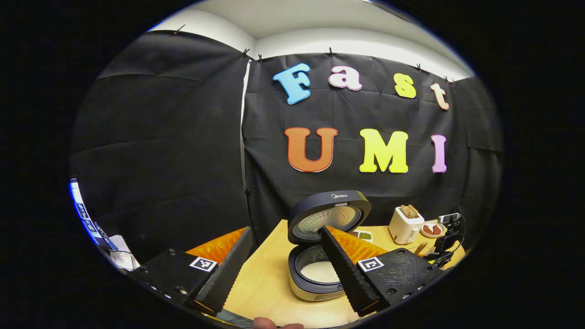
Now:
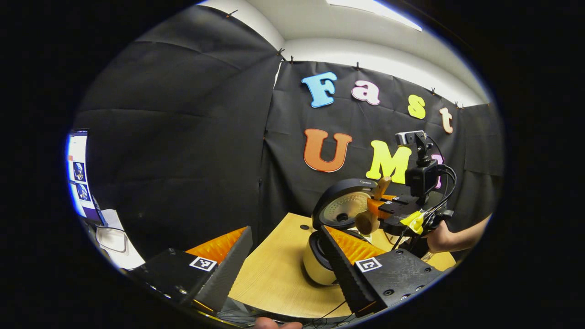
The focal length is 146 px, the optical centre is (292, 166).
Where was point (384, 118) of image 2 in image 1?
[370, 103]
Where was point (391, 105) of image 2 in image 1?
[376, 88]
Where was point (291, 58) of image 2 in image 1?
[259, 57]
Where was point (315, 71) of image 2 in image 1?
[285, 65]
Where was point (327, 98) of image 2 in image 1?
[303, 92]
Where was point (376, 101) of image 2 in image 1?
[358, 86]
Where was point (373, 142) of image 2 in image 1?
[362, 132]
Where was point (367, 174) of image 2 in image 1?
[361, 168]
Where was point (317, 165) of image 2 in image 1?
[303, 166]
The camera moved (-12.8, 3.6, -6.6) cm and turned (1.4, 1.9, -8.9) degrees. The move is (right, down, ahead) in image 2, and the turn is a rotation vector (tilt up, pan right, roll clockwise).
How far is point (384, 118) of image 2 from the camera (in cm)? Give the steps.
Match in image 1: (370, 103)
Lens distortion: too large to triangulate
Depth ≈ 85.0 cm
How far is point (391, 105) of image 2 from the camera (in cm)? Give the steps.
Match in image 1: (376, 88)
Lens distortion: too large to triangulate
Depth ≈ 81.9 cm
